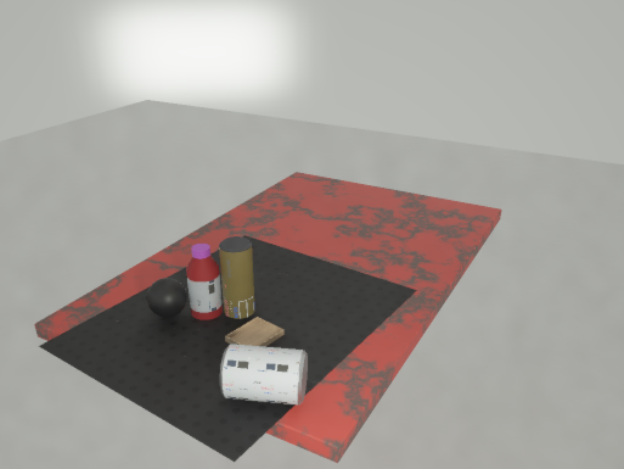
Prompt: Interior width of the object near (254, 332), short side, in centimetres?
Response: ~5.6 cm.

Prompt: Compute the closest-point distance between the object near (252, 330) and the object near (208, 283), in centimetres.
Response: ~6.3 cm.

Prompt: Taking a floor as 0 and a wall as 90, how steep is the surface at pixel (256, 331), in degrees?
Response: ~1°.

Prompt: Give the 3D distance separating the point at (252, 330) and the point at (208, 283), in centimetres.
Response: ~10.6 cm.

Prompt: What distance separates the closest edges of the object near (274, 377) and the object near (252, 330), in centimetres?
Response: ~5.4 cm.

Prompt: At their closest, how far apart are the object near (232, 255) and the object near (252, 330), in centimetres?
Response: ~1.7 cm.

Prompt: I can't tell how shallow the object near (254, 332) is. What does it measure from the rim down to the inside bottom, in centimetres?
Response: ~0.8 cm.

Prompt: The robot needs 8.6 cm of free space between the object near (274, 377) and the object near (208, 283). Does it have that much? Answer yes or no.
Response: Yes.

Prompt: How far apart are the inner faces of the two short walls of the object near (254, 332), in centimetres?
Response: ~7.1 cm.

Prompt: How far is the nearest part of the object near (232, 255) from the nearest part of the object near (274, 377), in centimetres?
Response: ~14.4 cm.

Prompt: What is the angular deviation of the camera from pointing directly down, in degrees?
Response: ~65°.

